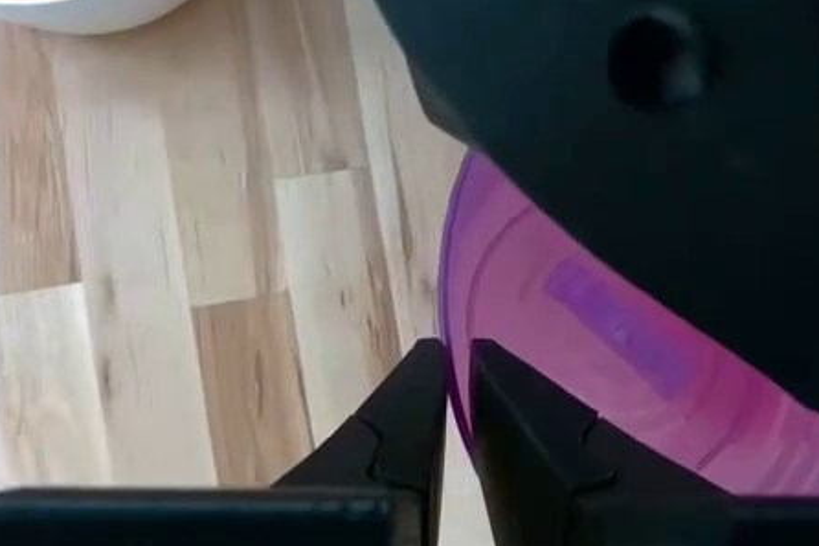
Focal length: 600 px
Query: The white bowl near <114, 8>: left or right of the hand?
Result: Left.
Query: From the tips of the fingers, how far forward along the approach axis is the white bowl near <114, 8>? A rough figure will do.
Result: 153mm.
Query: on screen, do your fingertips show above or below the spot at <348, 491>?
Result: Above.
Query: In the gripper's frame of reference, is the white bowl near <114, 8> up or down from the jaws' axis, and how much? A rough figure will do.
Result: Up: 74mm.
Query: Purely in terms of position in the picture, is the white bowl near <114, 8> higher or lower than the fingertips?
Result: Higher.
